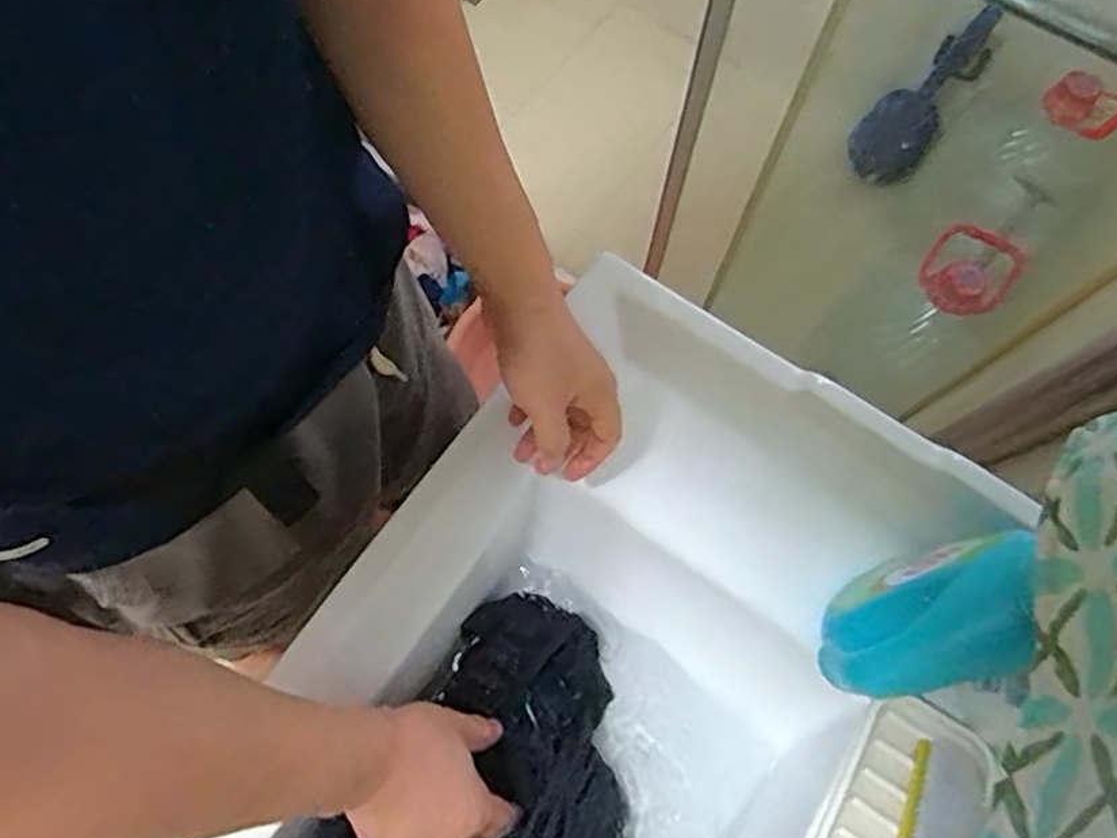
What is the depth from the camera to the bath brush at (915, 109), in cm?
150.1
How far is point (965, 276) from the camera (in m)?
1.027
